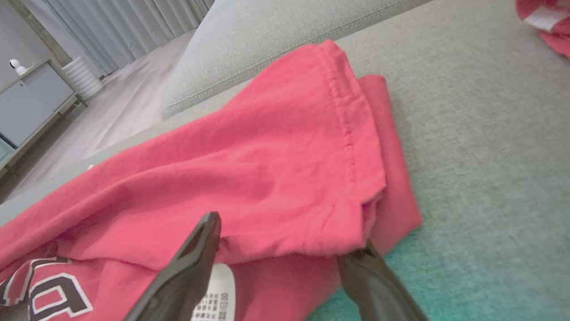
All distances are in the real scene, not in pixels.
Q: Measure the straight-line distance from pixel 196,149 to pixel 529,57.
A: About 19.6 cm.
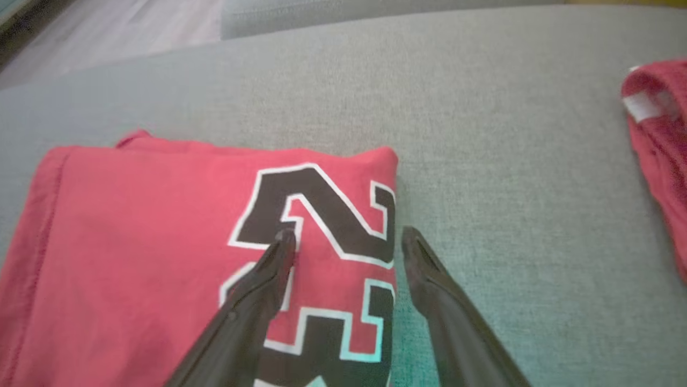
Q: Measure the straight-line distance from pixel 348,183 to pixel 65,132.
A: About 29.6 cm.
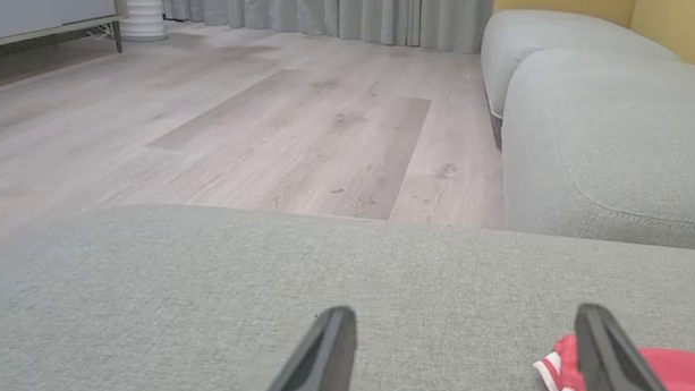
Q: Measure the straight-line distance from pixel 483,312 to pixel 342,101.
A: About 199.7 cm.
